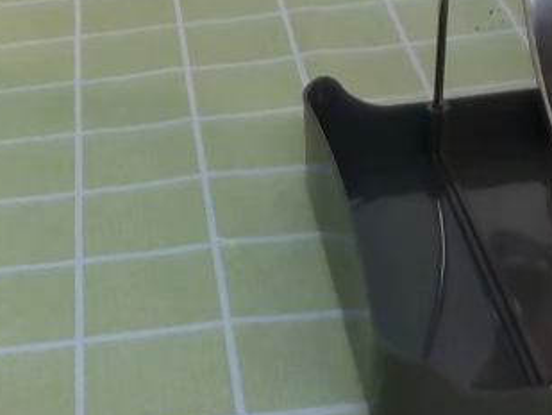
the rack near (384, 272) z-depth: 388 mm
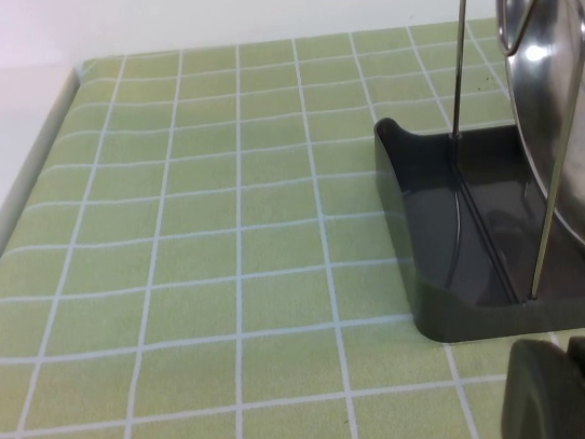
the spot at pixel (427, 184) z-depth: 420 mm
